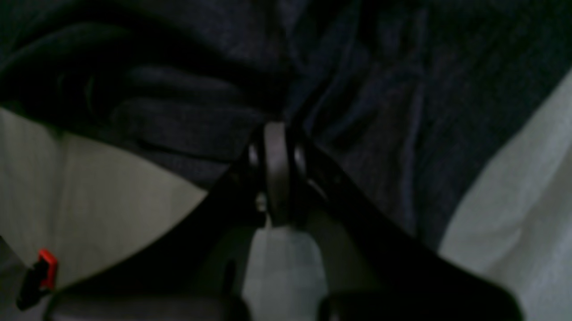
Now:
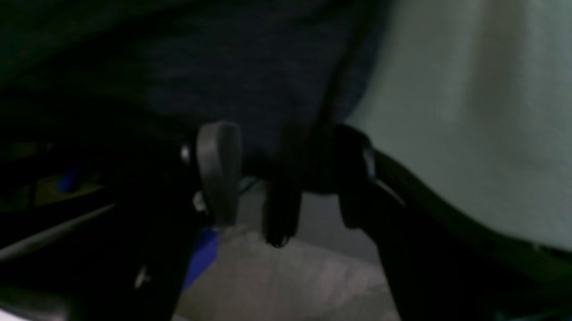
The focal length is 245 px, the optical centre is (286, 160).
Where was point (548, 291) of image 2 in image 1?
on the gripper
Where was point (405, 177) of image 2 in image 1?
on the gripper
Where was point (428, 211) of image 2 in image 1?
on the gripper
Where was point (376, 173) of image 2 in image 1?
on the gripper
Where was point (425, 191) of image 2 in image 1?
on the gripper
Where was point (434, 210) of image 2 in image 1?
on the gripper
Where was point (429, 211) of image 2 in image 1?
on the gripper
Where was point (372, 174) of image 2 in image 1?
on the gripper
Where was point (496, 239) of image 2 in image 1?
on the gripper
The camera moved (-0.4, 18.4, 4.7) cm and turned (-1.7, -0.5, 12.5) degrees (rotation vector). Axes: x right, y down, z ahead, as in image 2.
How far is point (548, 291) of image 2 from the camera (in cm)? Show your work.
Same point in image 1: it moves with the camera, so can't triangulate
Depth by eye ~ 4.1 cm
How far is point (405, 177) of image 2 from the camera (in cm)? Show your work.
Same point in image 1: it moves with the camera, so can't triangulate
Depth by eye ~ 7.4 cm
